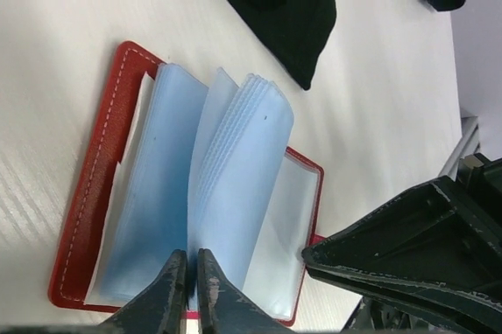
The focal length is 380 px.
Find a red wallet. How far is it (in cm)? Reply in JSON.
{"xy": [135, 61], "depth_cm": 15.1}
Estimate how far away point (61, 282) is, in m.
0.14
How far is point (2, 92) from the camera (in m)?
0.12
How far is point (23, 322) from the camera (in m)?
0.13
